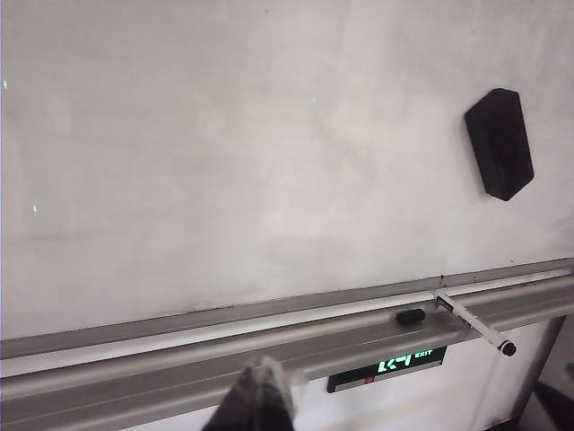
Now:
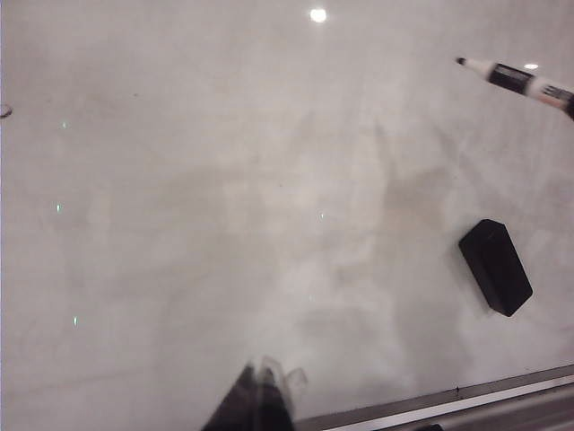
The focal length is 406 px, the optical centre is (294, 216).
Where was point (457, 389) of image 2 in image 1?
[442, 276]
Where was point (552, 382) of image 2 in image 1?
[536, 276]
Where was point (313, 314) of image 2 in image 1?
[298, 185]
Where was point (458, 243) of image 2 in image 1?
[464, 115]
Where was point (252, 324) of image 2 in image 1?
[228, 191]
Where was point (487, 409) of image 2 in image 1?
[470, 298]
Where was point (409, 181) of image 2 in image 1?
[418, 29]
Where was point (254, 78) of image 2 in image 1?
out of view
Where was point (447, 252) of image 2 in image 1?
[451, 126]
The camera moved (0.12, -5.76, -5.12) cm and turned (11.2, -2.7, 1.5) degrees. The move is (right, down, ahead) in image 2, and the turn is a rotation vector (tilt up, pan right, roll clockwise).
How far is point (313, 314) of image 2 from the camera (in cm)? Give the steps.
Same point in image 1: (298, 185)
Lens distortion: small
Corrected for the turn = (298, 185) rotated by (-11.2, 2.7, -1.5) degrees = (318, 264)
Disparity in y = 264 - 314 = -50 px
Pixels from centre = 264 - 216 = 48 px
Depth = (focal length * move down - pixels from centre * move ahead) / disparity = (406 * (-5.76) - 48 * (-5.12)) / (-50) = (-2338.56 - (-245.76)) / (-50) = -2092.8 / (-50) = 41.9 cm
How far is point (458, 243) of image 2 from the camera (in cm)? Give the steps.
Same point in image 1: (464, 115)
Lens distortion: small
Corrected for the turn = (464, 115) rotated by (-11.2, 2.7, -1.5) degrees = (480, 191)
Disparity in y = 191 - 243 = -52 px
Pixels from centre = 191 - 216 = -25 px
Depth = (focal length * move down - pixels from centre * move ahead) / disparity = (406 * (-5.76) - (-25) * (-5.12)) / (-52) = (-2338.56 - 128) / (-52) = -2466.56 / (-52) = 47.4 cm
